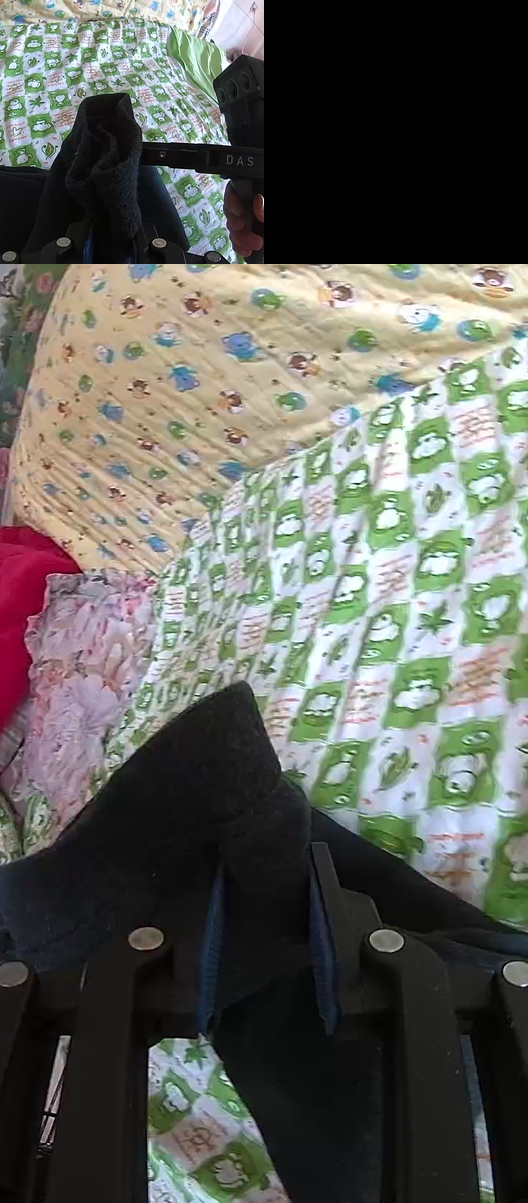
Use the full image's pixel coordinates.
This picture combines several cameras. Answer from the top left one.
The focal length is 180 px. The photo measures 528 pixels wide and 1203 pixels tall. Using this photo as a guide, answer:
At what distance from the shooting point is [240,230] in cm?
13.7

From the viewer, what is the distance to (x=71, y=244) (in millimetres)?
65

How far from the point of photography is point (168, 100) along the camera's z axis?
14.89 inches

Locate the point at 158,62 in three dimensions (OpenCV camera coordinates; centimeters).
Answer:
(7.5, -19.1, 46.5)

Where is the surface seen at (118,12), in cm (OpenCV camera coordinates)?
(-2.8, -35.2, 44.1)

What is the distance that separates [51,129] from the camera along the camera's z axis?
0.253m

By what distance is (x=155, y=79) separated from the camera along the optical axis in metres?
0.403

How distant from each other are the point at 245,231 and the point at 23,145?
0.956 feet

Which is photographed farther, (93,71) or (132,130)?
(93,71)

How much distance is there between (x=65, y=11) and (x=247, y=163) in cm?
47.8

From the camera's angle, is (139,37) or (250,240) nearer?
(250,240)

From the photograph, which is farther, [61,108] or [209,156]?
[61,108]

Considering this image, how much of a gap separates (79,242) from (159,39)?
53.7cm

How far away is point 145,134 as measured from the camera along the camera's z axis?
29.9cm

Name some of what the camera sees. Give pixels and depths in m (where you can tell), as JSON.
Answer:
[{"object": "pants", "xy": [109, 152]}, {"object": "bedspread", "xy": [3, 88], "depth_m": 0.253}]

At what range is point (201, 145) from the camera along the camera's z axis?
4.35 inches

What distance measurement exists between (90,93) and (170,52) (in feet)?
1.045

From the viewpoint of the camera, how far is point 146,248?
6.9 cm
